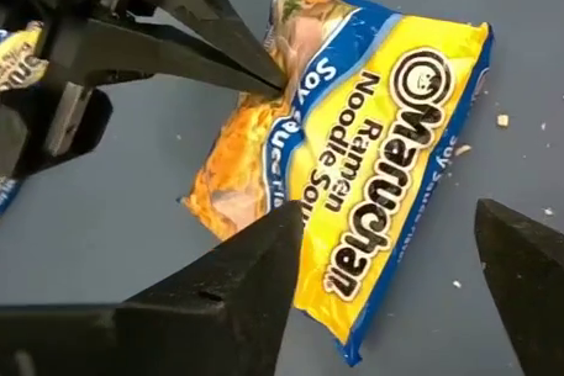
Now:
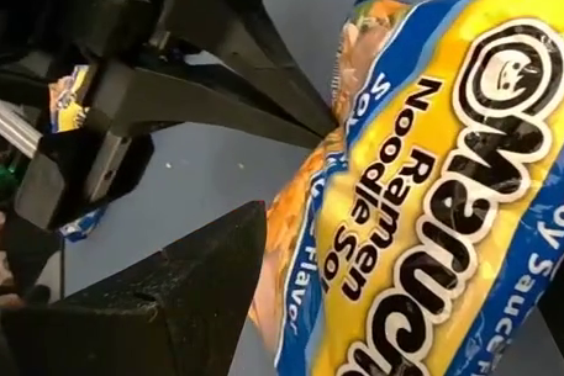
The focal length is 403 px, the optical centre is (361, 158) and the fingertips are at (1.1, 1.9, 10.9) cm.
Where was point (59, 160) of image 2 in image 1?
[22, 111]
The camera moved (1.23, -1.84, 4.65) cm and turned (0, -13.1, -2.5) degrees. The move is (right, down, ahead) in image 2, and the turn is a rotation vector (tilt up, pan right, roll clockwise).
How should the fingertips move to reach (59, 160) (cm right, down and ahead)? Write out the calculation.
Same point in image 1: (22, 111)
Lens distortion: small
With the camera's turn undone = (22, 111) rotated by (0, 13.1, 2.5) degrees = (158, 107)
Shift in x = 158 - 59 = 99 px
Pixels from centre = 158 - 361 = -203 px
Depth = (focal length * move right - pixels from centre * move ahead) / shift = (403 * 1.23 - (-203) * 4.65) / 99 = (495.69 - (-943.95)) / 99 = 1439.64 / 99 = 14.5 cm
Right of the camera = (x - centre x) * depth / focal length = (59 - 361) * 14.5 / 403 = -10.9 cm
Down from the camera = (y - centre y) * depth / focal length = (160 - 158) * 14.5 / 403 = 0.1 cm
From the fingertips = (right, down, depth) - fingertips = (-10.9, 0.1, 14.5) - (1.1, 1.9, 10.9) = (-12.0, -1.8, 3.6) cm
Would the fingertips close on that exact spot? no
